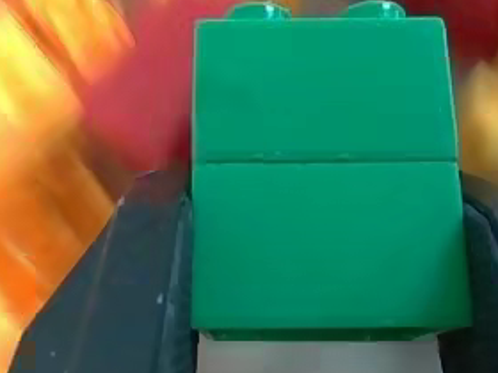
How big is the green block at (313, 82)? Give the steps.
True size ~ 3.0 cm
Edge pixels: (194, 83), (450, 81)
Apparent size = sqrt((450 - 194)**2 + (83 - 81)**2) = 256 px
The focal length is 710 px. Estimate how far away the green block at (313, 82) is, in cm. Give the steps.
Depth = focal length * true size / apparent size = 710 * 3.0 / 256 = 8.3 cm
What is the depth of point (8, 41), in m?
0.115
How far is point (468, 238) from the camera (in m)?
0.077
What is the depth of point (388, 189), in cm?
8.0
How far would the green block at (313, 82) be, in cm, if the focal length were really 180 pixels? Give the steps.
Depth = focal length * true size / apparent size = 180 * 3.0 / 256 = 2.1 cm
